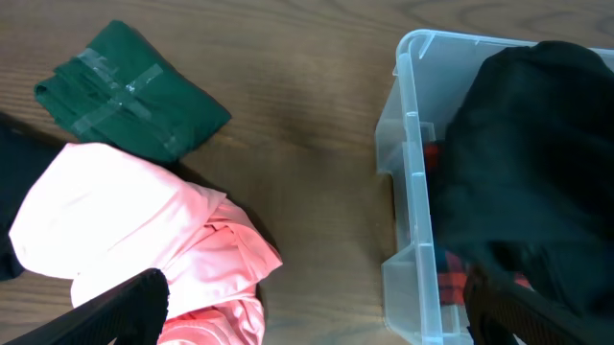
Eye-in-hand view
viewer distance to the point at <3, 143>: 31.4 cm
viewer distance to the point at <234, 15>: 42.7 cm
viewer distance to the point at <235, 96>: 38.3 cm
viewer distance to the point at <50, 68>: 36.8 cm
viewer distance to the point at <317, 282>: 31.7 cm
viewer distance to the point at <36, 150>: 32.2 cm
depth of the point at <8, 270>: 28.0 cm
